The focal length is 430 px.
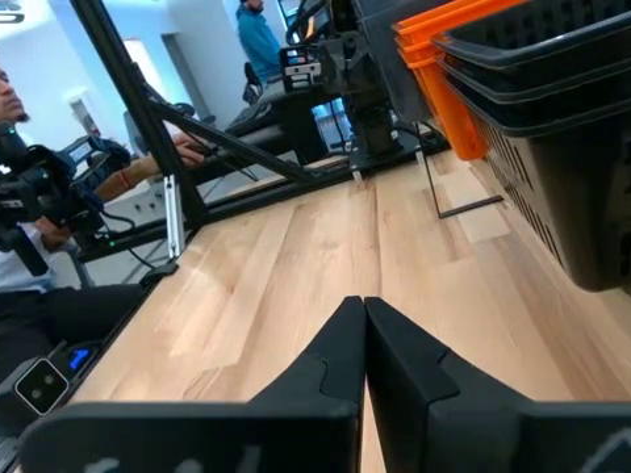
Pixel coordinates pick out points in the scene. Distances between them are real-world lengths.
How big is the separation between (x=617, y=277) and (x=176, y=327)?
1.537ft

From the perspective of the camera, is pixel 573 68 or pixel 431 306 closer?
pixel 573 68

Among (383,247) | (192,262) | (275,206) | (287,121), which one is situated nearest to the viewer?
(383,247)

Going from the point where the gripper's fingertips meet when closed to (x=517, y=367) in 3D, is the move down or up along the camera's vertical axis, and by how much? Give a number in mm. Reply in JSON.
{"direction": "down", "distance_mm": 69}

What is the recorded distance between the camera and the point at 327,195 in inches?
27.92

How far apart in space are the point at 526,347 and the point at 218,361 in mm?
268

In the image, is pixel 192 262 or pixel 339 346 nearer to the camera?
pixel 339 346

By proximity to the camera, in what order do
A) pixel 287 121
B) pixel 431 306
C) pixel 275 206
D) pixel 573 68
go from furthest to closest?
pixel 287 121 → pixel 275 206 → pixel 431 306 → pixel 573 68

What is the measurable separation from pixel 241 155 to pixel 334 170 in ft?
0.561

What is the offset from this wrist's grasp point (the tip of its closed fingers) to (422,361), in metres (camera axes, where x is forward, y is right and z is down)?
(-0.039, 0.004, 0.002)

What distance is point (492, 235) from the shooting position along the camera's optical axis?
42.4 centimetres

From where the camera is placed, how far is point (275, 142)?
109.7cm

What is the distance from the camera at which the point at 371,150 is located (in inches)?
28.38

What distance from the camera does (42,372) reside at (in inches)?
16.86

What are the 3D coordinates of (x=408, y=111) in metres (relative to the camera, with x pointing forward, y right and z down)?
(0.329, 0.072, -0.097)

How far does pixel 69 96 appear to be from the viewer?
434.3cm

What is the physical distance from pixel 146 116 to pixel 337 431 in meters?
0.776

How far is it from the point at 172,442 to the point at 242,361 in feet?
1.231

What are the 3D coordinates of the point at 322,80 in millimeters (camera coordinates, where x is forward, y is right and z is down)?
(533, 9, -194)

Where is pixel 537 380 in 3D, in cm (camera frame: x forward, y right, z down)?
(26.8, 14.2, 9.2)

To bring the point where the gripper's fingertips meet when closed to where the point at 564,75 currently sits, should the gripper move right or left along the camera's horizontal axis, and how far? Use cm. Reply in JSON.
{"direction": "right", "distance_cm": 3.2}

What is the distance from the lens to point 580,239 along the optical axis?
0.099m

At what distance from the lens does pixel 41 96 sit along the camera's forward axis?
4.197m

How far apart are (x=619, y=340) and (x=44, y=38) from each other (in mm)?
5191

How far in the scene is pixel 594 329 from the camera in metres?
0.286

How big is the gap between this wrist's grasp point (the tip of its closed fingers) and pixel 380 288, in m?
0.313

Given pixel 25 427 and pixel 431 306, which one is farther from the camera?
pixel 25 427
